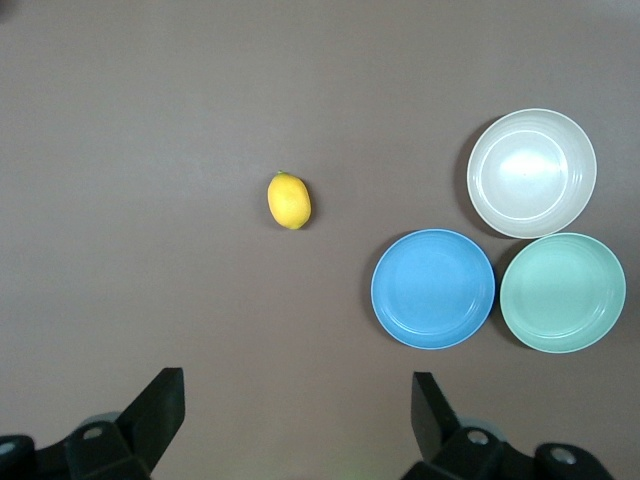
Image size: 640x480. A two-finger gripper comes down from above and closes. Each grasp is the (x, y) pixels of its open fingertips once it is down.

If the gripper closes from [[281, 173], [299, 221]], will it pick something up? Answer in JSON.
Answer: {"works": false, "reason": "slips"}

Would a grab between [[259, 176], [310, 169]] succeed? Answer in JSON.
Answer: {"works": false, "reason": "slips"}

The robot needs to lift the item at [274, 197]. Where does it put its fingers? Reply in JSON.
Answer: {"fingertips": [[264, 202], [316, 198]]}

